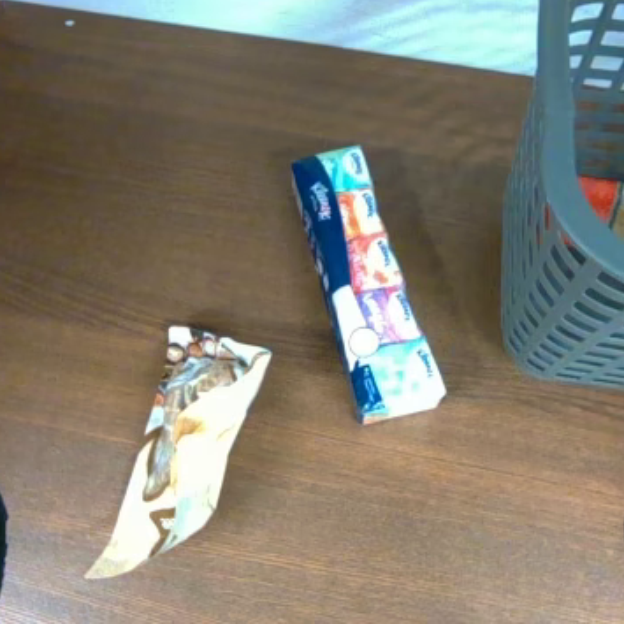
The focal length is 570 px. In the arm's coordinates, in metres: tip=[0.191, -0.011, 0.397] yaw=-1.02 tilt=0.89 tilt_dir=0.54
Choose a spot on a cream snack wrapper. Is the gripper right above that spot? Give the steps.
Cream snack wrapper: at (215, 368)
Where the gripper would land: (333, 560)
Offset right in the picture ~ -0.100 m
Offset up in the picture ~ 0.146 m
Picture right, in the arm's axes = (cos(yaw), sin(yaw)) = (cos(-1.02), sin(-1.02)) = (0.523, -0.852)
Picture up, in the arm's axes = (-sin(yaw), cos(yaw)) = (0.852, 0.523)
Move = offset right * picture right + offset up * picture up = -0.100 * (0.523, -0.852) + 0.146 * (0.852, 0.523) = (0.072, 0.162) m
Goal = tip + move = (0.191, -0.011) + (0.072, 0.162) = (0.263, 0.151) m
Length of the move = sqrt(0.072**2 + 0.162**2) = 0.177 m
Lined up (within 0.02 m)? 0.177 >= 0.02, so no
